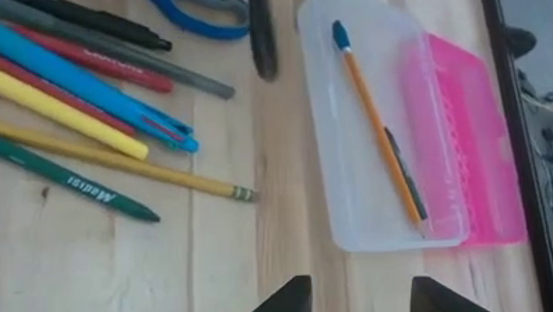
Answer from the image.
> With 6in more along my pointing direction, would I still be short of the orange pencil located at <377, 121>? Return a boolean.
True
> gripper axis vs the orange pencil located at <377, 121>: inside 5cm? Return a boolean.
True
